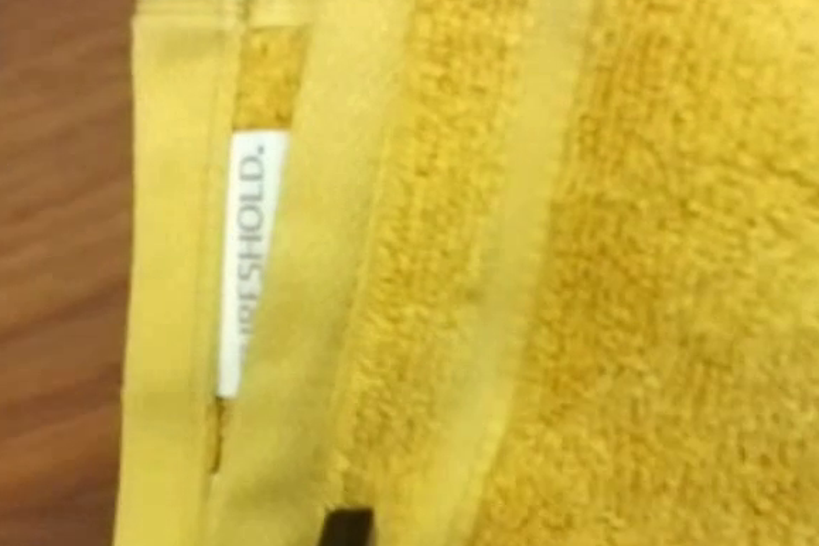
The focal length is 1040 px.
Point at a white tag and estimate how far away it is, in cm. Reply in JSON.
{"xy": [259, 147], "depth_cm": 16.4}
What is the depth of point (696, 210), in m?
0.16
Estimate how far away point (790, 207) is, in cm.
15.6
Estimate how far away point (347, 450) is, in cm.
16.0
